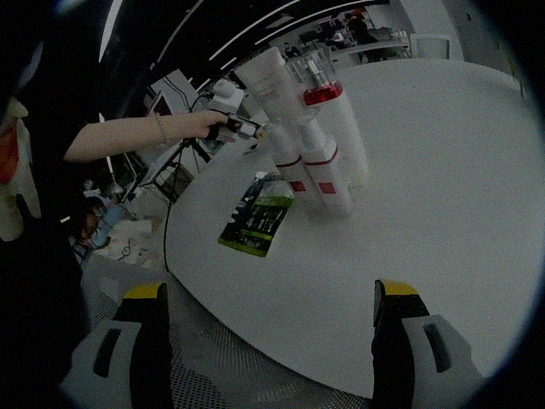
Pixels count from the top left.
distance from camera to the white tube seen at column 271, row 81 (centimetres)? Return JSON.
{"result_cm": 15.6}
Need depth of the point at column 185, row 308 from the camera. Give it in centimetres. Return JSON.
{"result_cm": 22.9}
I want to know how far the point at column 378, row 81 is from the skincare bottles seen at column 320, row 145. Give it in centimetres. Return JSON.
{"result_cm": 55.2}
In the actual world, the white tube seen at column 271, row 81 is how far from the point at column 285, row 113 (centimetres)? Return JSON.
{"result_cm": 4.0}
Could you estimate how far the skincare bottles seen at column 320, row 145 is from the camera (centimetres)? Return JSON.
{"result_cm": 13.5}
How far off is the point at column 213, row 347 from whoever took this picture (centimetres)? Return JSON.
{"result_cm": 16.5}
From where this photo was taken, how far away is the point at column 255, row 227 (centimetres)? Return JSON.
{"result_cm": 25.9}
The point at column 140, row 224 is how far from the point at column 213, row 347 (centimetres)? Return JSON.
{"result_cm": 89.9}
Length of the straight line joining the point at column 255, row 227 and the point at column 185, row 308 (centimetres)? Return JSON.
{"result_cm": 17.7}
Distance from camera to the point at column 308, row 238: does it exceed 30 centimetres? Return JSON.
{"result": false}
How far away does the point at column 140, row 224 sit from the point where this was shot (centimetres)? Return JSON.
{"result_cm": 79.8}
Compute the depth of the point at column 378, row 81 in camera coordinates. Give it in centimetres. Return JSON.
{"result_cm": 40.8}
